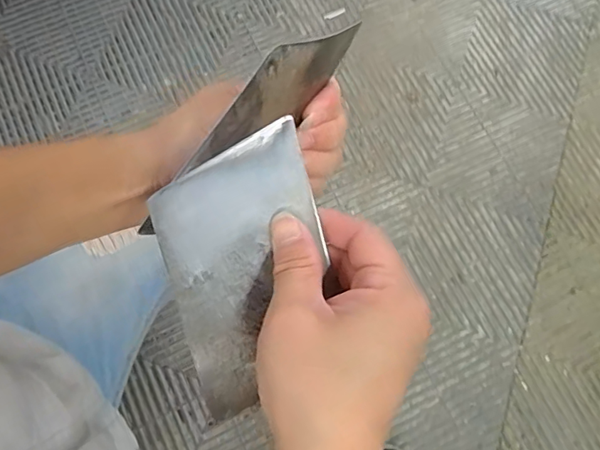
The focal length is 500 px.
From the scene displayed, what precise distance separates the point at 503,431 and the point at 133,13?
36.27 inches

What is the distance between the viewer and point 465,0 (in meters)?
0.897

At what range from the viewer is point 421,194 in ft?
2.640

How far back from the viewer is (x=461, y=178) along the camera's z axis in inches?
32.06

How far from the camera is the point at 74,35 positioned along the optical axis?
35.22 inches

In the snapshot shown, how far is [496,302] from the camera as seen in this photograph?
0.763 m

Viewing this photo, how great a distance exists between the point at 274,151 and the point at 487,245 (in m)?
0.637

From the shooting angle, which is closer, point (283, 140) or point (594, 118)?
point (283, 140)

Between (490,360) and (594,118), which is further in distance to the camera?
(594,118)

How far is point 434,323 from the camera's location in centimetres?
76.4

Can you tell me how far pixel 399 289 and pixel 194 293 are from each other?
0.093 meters

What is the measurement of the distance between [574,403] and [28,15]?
1.125m

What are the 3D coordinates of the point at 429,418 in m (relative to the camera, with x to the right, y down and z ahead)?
(0.187, 0.281, 0.719)

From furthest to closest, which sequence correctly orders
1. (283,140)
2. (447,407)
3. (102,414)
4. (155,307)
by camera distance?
(447,407), (155,307), (102,414), (283,140)

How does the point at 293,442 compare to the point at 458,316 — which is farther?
the point at 458,316

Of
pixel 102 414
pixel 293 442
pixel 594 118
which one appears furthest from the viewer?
pixel 594 118

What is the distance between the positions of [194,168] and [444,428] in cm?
63.8

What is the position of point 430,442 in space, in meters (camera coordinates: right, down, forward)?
(0.187, 0.312, 0.712)

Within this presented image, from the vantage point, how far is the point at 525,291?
0.766 m

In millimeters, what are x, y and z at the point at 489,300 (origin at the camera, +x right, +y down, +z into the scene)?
(292, 116, 764)

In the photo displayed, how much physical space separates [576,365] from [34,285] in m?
0.737

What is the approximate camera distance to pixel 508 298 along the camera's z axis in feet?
2.506

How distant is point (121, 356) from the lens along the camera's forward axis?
53.9 centimetres
